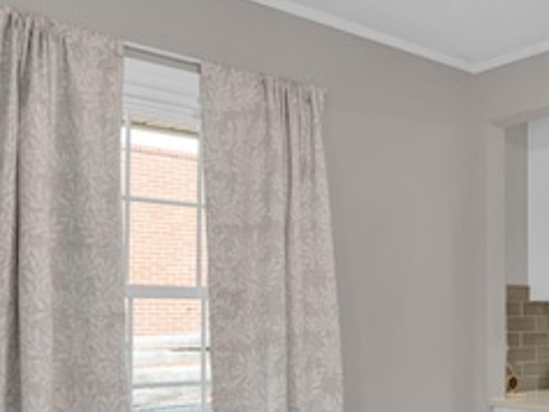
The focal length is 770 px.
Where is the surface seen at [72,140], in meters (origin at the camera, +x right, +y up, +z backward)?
(-0.58, 0.18, -2.56)

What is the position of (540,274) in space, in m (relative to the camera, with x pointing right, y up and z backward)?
(1.34, -0.33, -3.70)

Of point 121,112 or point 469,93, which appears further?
point 469,93

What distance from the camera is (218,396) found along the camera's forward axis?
106 inches

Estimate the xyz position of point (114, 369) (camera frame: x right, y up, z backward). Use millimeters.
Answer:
(-478, -513, -2510)

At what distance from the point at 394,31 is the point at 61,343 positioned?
1.80 meters

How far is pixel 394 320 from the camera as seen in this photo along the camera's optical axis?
10.4 feet

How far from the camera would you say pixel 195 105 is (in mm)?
2938

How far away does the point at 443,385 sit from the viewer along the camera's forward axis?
3288 millimetres

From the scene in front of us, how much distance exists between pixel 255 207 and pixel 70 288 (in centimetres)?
67

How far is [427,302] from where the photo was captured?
10.8ft

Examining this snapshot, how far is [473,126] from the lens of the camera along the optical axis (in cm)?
356

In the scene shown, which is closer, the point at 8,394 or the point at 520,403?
the point at 8,394

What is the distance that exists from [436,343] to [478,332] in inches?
9.7

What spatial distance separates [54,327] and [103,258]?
0.25 meters

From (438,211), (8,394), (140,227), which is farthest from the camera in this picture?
(438,211)

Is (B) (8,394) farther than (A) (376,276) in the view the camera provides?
No

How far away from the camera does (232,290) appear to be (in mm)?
2748

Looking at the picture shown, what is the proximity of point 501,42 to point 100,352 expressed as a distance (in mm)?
2047

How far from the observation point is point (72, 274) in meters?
2.53

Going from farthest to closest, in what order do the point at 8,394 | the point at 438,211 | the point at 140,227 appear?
the point at 438,211 → the point at 140,227 → the point at 8,394

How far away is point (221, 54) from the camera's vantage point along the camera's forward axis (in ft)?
9.66

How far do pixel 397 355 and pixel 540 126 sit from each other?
1.48m
